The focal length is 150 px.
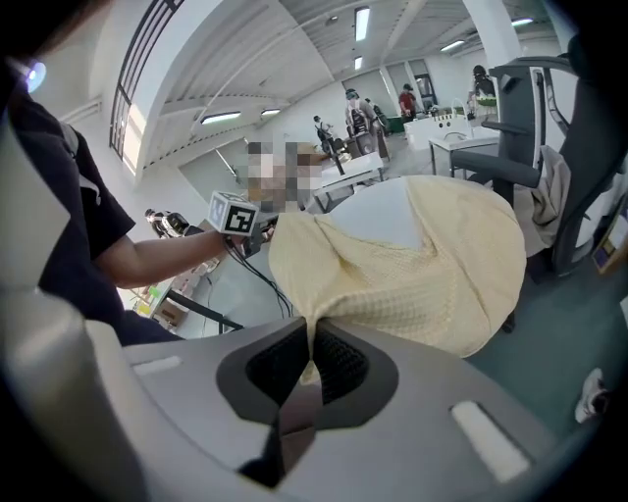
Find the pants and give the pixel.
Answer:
(413,278)

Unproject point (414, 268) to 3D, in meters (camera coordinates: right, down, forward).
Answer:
(0.169, 0.040, 0.220)

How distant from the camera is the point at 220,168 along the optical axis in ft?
12.396

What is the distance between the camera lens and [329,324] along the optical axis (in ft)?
0.301

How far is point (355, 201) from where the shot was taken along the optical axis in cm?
45.8

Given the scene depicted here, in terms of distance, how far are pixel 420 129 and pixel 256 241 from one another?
4.018 metres

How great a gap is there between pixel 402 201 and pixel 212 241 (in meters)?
0.476

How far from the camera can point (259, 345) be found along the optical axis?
0.064 metres

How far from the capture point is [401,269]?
231mm

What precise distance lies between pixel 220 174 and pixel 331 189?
4.188 meters

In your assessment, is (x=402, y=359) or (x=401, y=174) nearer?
(x=402, y=359)

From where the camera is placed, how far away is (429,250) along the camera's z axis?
22.0 centimetres

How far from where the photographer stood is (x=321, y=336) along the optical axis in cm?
8.9

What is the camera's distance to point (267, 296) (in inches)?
57.52

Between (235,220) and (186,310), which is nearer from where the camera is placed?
(235,220)

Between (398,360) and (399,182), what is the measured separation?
49.8cm

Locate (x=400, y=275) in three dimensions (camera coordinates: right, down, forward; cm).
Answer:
(14.5, 5.1, 22.5)

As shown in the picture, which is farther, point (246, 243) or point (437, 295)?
point (246, 243)
